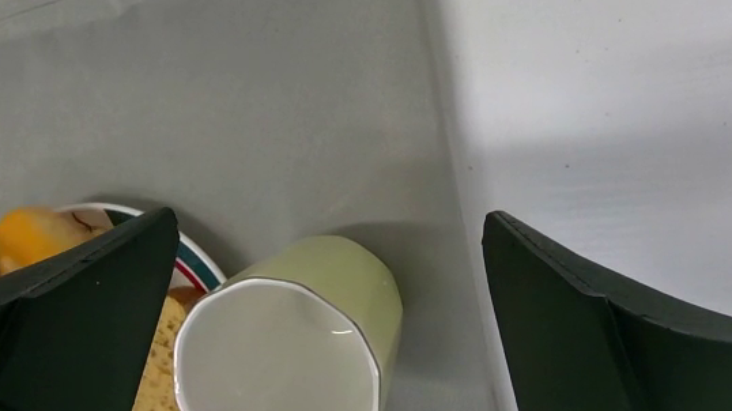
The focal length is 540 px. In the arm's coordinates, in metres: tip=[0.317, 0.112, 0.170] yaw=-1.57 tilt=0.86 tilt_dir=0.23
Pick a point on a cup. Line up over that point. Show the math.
Cup: pixel (282, 376)
Going straight down, the gripper lands at: (408, 178)
Gap right in the image ≈ -0.040 m
Gap up in the image ≈ -0.078 m
Image right, in the arm's axes = (cos(yaw), sin(yaw)) = (cos(-1.57), sin(-1.57)) = (0.001, -1.000)
Image up, in the arm's axes = (-sin(yaw), cos(yaw)) = (1.000, 0.001)
Move = gap right × image right + gap up × image up = -0.040 × (0.001, -1.000) + (-0.078) × (1.000, 0.001) = (-0.078, 0.040) m
New position = tip + move = (0.317, 0.112) + (-0.078, 0.040) = (0.239, 0.152) m
Length of the move = √((-0.078)² + 0.040²) = 0.088 m
Lined up before moving (within 0.02 m)? 0.088 ≥ 0.02, so no
